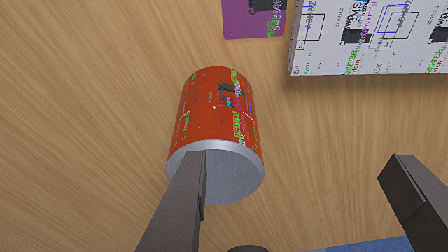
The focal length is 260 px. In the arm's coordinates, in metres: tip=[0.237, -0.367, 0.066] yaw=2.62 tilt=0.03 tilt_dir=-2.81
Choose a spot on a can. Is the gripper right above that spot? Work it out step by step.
Can: at (219, 132)
Where the gripper would land: (255, 18)
Error right in the image ≈ -0.029 m
Error up in the image ≈ -0.043 m
Image right, in the arm's axes = (cos(yaw), sin(yaw)) = (cos(2.62), sin(2.62)) = (-0.867, 0.498)
Image up, in the arm's axes = (-sin(yaw), cos(yaw)) = (-0.498, -0.867)
Move = error right · image right + error up · image up = -0.029 · (-0.867, 0.498) + (-0.043) · (-0.498, -0.867) = (0.047, 0.023) m
New position = tip + move = (0.237, -0.367) + (0.047, 0.023) = (0.284, -0.344) m
Distance to move = √(0.047² + 0.023²) = 0.052 m
Lined up (within 0.02 m)? 0.052 ≥ 0.02, so no
